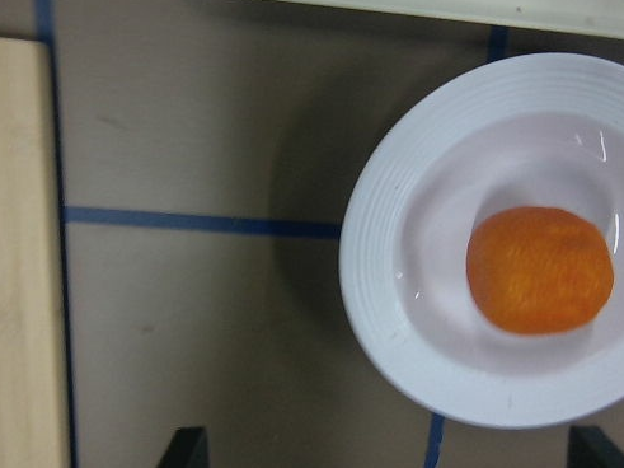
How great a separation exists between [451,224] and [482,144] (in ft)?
0.160

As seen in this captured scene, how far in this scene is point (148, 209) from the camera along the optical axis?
34.8 cm

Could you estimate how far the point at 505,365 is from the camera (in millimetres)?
356

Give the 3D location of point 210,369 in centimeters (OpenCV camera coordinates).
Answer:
(-6.5, 8.6, 37.8)

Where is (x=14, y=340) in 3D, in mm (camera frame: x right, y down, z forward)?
(-179, 64, 363)

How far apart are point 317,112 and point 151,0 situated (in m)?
0.105

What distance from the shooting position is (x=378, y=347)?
1.134 feet

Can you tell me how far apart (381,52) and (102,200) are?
7.11 inches

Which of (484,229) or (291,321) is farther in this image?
(291,321)

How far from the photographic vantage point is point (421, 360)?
351mm

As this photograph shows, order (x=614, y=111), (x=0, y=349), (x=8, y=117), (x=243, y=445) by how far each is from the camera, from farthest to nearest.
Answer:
(x=243, y=445)
(x=0, y=349)
(x=8, y=117)
(x=614, y=111)

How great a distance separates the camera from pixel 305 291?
0.363 m

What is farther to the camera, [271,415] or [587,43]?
[271,415]

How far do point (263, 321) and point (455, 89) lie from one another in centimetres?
17.9

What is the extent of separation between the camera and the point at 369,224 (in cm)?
32.3

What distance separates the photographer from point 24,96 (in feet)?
1.057

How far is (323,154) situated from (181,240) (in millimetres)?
99

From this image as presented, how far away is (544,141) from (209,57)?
0.189 meters

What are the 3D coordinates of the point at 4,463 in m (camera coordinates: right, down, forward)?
(-0.197, 0.147, 0.387)

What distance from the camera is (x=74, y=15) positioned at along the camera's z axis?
31.7cm

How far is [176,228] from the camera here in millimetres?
351

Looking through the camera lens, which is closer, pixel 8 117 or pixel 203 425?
pixel 8 117

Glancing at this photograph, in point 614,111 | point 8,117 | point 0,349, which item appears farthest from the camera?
point 0,349
